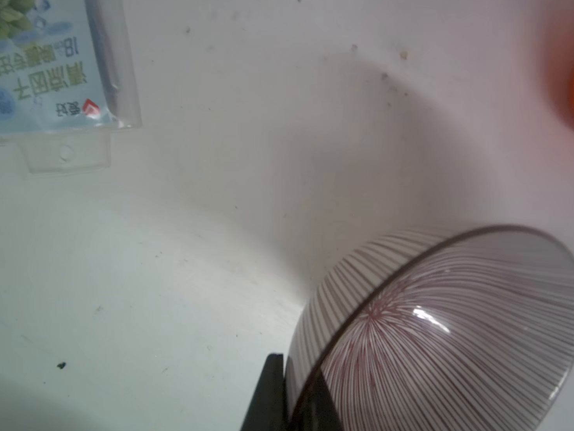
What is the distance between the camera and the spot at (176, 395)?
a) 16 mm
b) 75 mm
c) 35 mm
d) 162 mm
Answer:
d
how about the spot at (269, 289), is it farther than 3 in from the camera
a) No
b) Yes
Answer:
b
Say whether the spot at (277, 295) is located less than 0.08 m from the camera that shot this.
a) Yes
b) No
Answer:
b
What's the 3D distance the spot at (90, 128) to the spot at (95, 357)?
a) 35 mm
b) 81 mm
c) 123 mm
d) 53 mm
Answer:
c
